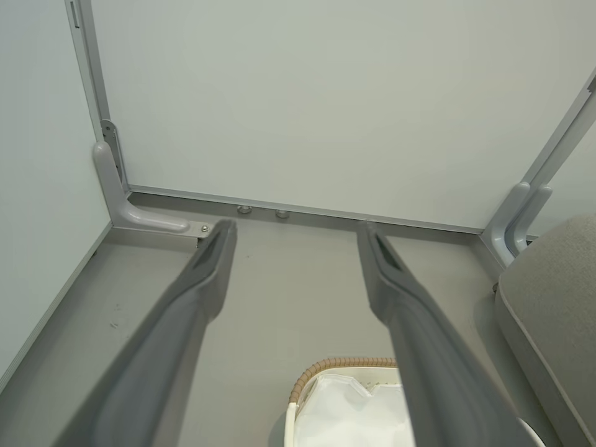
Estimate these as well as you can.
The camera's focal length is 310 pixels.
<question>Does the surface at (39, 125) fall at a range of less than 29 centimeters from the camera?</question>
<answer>no</answer>
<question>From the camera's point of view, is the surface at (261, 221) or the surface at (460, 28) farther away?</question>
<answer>the surface at (261, 221)</answer>
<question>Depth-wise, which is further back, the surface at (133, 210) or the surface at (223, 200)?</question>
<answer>the surface at (223, 200)</answer>
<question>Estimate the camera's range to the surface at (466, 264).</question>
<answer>83.5 centimeters</answer>
